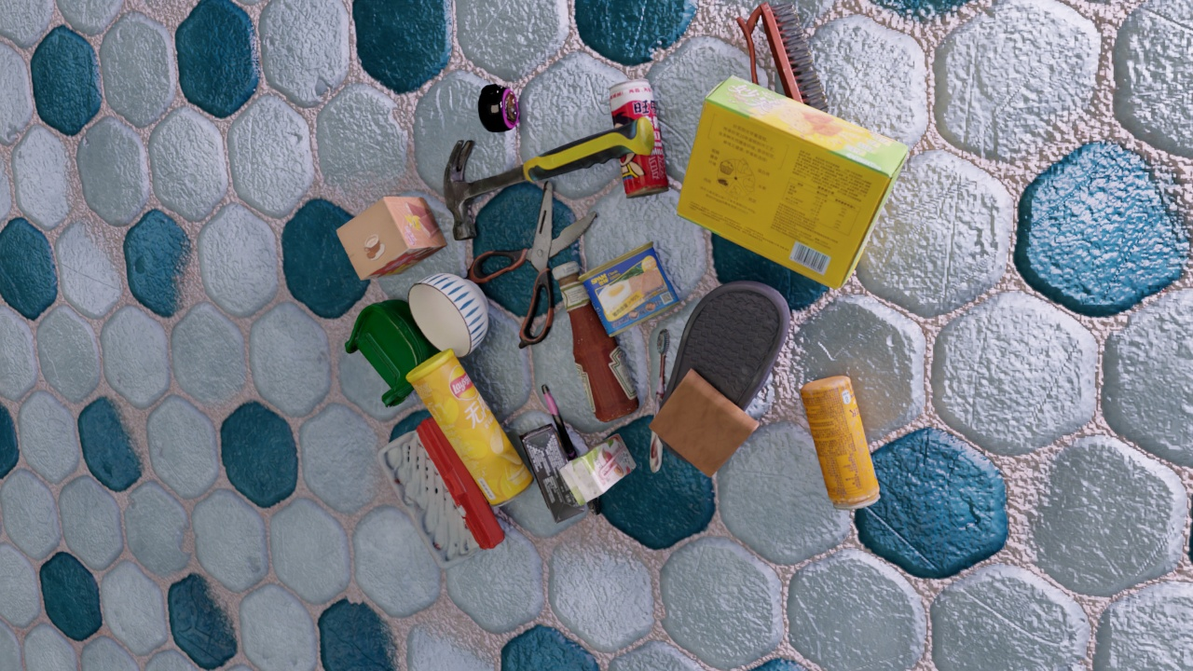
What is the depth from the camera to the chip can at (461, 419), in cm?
113.6
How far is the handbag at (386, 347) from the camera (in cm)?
120.0
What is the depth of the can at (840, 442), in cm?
98.2
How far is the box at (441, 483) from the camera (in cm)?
120.4
